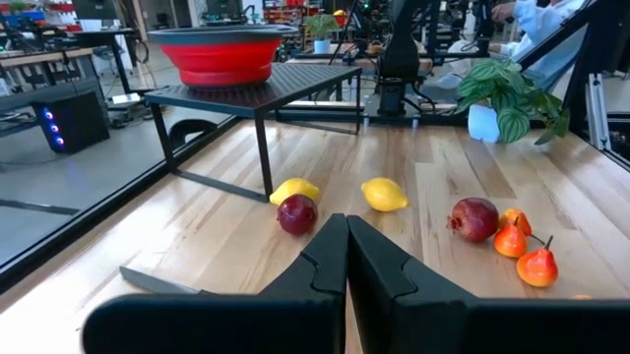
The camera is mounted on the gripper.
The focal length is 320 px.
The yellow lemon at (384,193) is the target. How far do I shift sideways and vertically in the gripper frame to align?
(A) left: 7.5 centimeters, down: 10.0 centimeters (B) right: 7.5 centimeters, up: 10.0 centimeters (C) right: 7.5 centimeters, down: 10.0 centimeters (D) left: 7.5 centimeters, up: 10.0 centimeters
C
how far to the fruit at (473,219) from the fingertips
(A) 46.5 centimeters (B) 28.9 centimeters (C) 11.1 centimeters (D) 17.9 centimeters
B
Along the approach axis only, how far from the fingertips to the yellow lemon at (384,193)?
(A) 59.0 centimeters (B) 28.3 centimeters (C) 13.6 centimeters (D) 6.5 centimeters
B
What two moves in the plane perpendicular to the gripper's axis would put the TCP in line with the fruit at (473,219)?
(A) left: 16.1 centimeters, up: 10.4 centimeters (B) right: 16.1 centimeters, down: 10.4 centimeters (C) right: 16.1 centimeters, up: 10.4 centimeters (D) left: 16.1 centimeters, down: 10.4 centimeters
B
